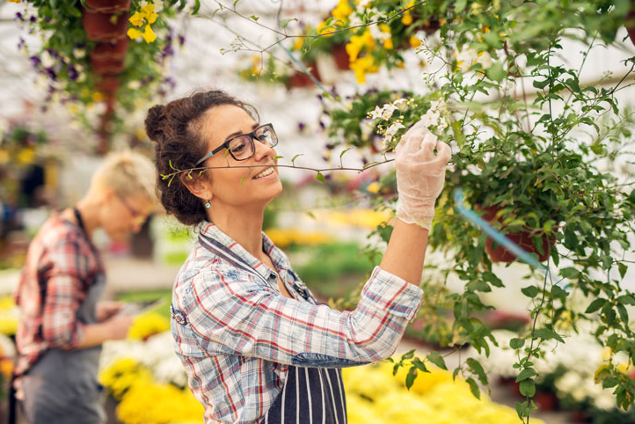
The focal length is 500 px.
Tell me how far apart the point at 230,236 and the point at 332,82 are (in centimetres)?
164

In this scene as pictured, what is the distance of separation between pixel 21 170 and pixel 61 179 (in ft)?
3.72

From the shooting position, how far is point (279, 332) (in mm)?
851

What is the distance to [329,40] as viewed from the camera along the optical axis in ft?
7.82

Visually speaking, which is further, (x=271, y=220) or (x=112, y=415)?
(x=271, y=220)

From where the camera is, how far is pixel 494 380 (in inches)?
165

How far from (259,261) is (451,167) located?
453mm

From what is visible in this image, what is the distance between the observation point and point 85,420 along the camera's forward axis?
1.93 metres

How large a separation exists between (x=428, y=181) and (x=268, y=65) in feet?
5.02

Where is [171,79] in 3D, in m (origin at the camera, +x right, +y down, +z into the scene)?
(-0.73, -0.67, 2.52)

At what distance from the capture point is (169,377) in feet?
9.72

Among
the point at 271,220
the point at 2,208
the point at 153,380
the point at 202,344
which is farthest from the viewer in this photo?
the point at 2,208

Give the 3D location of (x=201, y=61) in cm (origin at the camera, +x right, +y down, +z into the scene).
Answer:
(-113, -147, 488)

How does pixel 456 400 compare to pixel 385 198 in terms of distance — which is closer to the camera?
pixel 385 198

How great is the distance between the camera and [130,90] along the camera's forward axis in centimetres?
283

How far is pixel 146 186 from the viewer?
84.1 inches

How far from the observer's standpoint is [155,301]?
240 centimetres

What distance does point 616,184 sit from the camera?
1.10 m

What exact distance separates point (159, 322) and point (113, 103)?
1820 millimetres

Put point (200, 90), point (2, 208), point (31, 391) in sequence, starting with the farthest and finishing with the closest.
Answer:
1. point (2, 208)
2. point (31, 391)
3. point (200, 90)

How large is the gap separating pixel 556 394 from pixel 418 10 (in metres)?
3.36

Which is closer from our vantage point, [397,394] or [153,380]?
[397,394]

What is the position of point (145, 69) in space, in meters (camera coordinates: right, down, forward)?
(-0.86, -0.72, 2.52)
